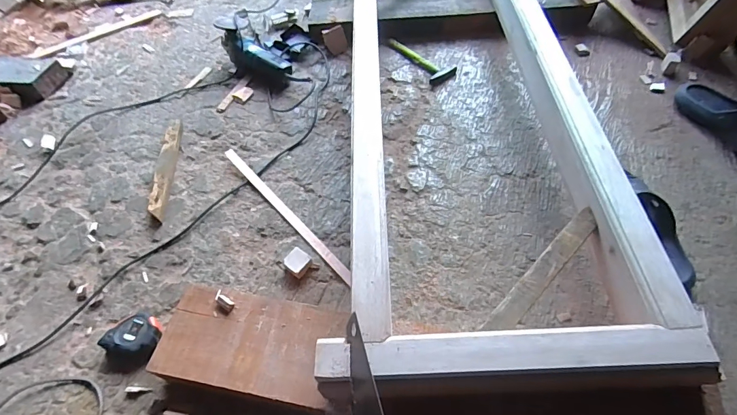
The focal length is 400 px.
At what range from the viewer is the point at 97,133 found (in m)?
1.046

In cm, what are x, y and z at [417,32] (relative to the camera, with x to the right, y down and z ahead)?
(14.1, -50.6, 117.3)

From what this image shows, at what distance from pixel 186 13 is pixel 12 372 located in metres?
1.162

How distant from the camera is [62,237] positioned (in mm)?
861

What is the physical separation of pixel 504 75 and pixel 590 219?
1.839 ft

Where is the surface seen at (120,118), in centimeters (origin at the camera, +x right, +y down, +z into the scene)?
(-65.9, -23.8, 107.5)

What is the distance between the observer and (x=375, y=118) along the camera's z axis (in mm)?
761

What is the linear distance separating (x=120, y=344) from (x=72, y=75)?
3.091 feet

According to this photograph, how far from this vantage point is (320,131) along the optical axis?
1001mm

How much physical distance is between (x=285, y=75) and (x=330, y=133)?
23.7 centimetres

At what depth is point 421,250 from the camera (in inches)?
30.89

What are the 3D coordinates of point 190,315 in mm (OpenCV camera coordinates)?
(-299, 181, 678)

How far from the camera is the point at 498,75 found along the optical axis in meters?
1.069

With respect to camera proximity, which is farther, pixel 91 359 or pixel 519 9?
pixel 519 9

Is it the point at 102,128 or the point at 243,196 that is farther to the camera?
the point at 102,128

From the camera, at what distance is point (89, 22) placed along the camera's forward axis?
1.383 m

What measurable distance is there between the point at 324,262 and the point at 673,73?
0.973 meters

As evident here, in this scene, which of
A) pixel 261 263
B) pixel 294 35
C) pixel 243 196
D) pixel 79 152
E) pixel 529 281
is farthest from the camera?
pixel 294 35

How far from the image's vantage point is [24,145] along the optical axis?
1.030 meters

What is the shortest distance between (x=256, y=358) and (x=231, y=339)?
5.5 centimetres

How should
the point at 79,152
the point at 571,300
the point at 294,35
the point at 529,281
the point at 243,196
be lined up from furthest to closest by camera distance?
the point at 294,35 → the point at 79,152 → the point at 243,196 → the point at 571,300 → the point at 529,281

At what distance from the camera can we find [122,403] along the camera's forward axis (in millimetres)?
660

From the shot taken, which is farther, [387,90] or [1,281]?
[387,90]
